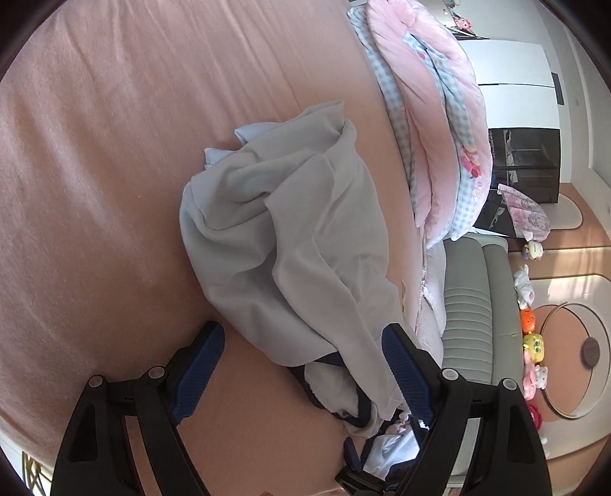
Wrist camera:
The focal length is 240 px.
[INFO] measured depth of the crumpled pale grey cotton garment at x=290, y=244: 112 mm
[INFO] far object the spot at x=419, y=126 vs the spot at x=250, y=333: the spot at x=419, y=126
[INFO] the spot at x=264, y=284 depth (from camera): 121 mm
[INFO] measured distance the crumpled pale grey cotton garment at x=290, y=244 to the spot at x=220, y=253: 35 mm
